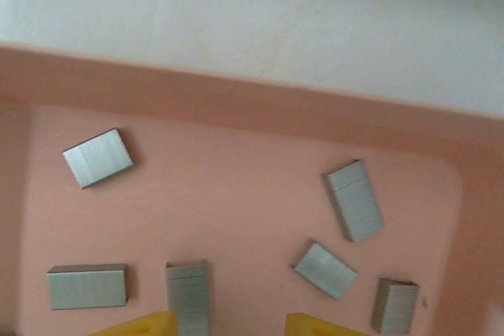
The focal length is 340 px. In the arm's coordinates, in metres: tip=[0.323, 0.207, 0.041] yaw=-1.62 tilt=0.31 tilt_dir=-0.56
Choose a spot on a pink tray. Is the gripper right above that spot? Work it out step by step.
Pink tray: at (237, 96)
Going straight down, the gripper lands at: (220, 290)
Offset right in the picture ≈ 0.000 m
Offset up in the picture ≈ 0.061 m
Picture right, in the arm's axes = (cos(yaw), sin(yaw)) = (cos(-1.62), sin(-1.62)) = (-0.049, -0.999)
Picture up, in the arm's axes = (-sin(yaw), cos(yaw)) = (0.999, -0.049)
Move = offset right * picture right + offset up * picture up = 0.000 * (-0.049, -0.999) + 0.061 * (0.999, -0.049) = (0.061, -0.003) m
Target = tip + move = (0.323, 0.207) + (0.061, -0.003) = (0.384, 0.204) m
Distance to move = sqrt(0.061^2 + (-0.003)^2) = 0.061 m
Lined up (within 0.02 m)? 0.061 >= 0.02, so no
